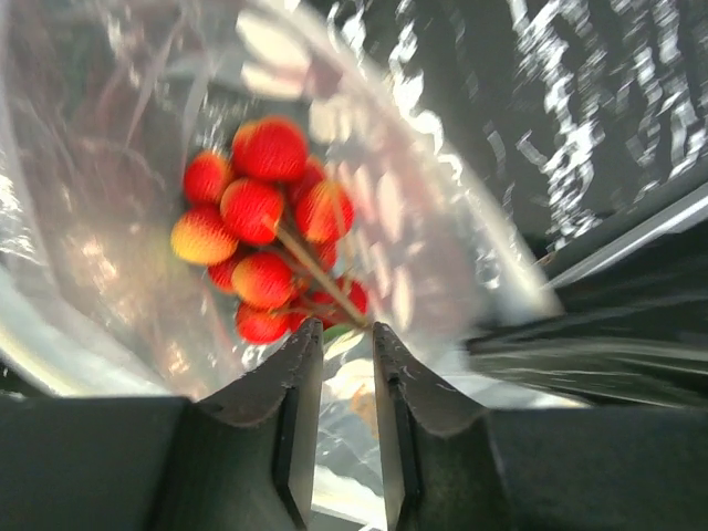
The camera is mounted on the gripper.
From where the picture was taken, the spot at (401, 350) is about 11 cm away.
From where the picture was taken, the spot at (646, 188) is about 46 cm away.
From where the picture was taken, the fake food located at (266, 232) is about 26 cm away.
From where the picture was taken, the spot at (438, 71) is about 34 cm away.
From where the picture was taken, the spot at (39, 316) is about 28 cm away.
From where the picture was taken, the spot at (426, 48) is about 33 cm away.
